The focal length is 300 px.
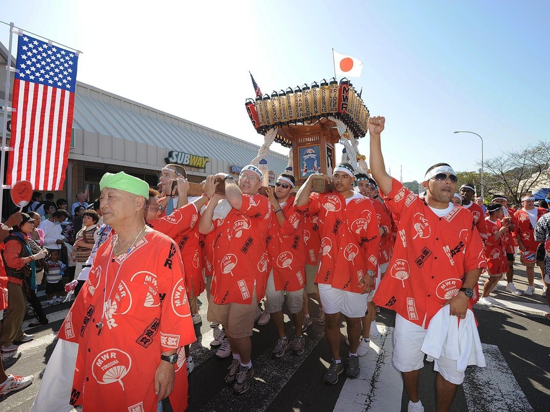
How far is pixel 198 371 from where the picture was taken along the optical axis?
3.58 metres

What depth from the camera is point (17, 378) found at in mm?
3267

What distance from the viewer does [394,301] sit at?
2.75 metres

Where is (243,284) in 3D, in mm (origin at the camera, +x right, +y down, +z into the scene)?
(-345, 864, 3284)

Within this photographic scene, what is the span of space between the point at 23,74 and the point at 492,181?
3766cm

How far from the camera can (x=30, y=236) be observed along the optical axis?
525cm

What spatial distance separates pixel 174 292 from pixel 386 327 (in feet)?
13.7

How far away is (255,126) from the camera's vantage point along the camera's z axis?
986 cm

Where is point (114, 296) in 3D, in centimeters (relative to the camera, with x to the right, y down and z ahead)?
(-95, 54, 180)

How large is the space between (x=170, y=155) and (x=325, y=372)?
16542 mm

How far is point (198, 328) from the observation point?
4.90 meters

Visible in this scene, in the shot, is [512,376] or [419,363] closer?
[419,363]

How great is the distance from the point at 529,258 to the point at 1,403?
9.18 m

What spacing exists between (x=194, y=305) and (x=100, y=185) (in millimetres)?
2931

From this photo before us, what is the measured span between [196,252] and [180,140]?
701 inches

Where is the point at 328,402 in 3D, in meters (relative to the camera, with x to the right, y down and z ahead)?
(0.54, 1.95, 2.91)

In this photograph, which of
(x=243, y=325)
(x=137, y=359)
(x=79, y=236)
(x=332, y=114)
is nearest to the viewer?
(x=137, y=359)

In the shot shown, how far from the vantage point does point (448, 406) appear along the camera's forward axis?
243 cm

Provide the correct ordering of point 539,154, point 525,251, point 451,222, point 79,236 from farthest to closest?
point 539,154
point 525,251
point 79,236
point 451,222

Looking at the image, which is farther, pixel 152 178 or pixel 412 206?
pixel 152 178

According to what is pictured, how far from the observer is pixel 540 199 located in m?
6.53

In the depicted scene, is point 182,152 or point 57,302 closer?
point 57,302

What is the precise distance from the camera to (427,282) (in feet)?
8.37
